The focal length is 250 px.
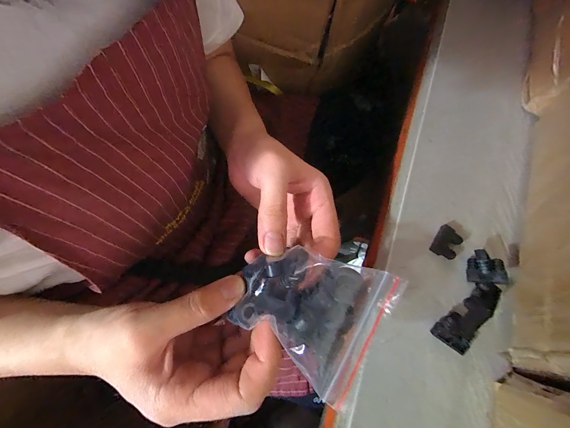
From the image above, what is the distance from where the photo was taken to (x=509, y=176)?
0.244 meters

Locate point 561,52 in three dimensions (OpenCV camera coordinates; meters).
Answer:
(0.272, -0.159, 0.246)

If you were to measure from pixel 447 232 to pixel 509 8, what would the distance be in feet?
1.302

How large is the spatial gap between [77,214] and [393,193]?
250 mm

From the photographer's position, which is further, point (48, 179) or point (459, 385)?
point (459, 385)

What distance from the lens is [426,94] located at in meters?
0.265

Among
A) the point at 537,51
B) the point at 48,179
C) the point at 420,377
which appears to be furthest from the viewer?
the point at 537,51

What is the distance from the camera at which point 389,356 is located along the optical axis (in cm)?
19.0

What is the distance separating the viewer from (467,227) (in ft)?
0.730

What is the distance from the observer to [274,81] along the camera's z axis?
0.402 meters

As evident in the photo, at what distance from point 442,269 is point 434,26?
0.308 m

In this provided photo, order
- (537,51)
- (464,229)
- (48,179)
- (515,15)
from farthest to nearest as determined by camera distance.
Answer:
1. (515,15)
2. (537,51)
3. (464,229)
4. (48,179)

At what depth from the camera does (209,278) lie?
307mm

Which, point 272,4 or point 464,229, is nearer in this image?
point 464,229

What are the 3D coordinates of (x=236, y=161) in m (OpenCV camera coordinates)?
(-0.043, -0.046, 0.220)

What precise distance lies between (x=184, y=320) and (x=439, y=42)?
0.379 meters

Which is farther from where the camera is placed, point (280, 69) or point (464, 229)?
point (280, 69)

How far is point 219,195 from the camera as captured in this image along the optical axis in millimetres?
323

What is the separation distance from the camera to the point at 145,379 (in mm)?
142

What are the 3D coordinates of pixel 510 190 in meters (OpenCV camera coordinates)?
(0.216, -0.023, 0.240)

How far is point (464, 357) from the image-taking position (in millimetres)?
190

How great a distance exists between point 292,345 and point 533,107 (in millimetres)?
336

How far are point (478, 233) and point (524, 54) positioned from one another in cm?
25.2
